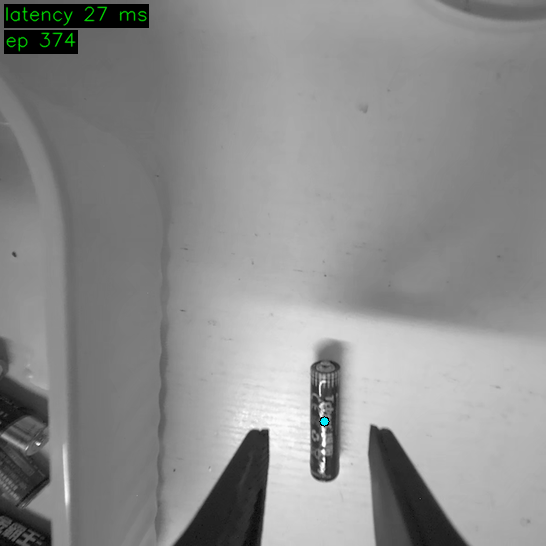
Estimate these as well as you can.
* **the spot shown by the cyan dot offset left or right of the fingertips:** Right: 0.4 cm.
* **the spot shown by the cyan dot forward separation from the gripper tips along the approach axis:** 2.7 cm.
